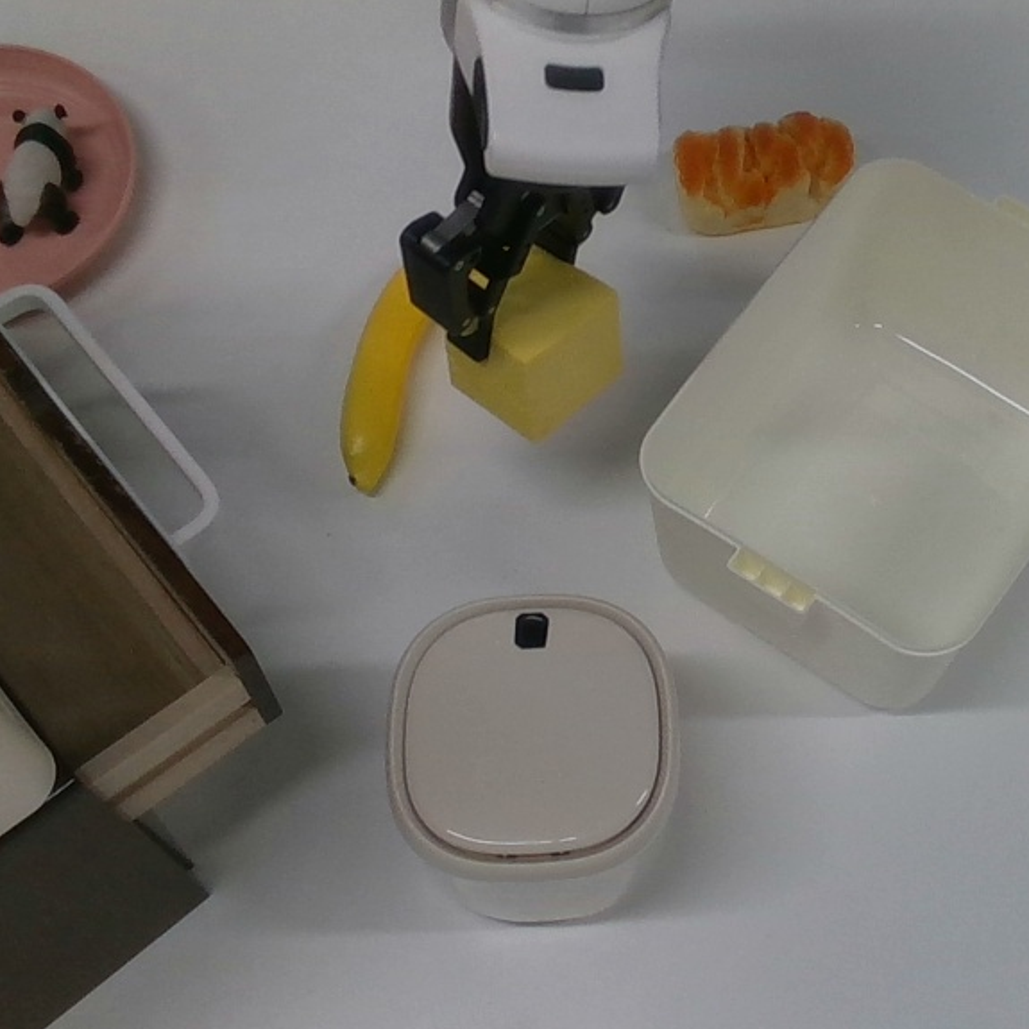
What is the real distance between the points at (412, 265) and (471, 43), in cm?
12.3
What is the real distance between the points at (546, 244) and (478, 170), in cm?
12.0
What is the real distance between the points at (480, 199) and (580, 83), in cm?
11.0
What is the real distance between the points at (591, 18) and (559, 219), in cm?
19.0
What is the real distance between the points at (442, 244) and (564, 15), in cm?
12.8
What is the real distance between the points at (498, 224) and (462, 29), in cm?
10.7
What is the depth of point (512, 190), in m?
0.670
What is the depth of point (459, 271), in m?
0.674
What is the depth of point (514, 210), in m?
0.683
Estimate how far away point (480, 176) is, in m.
0.660
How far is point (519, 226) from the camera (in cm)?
69.2
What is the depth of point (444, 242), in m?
0.665
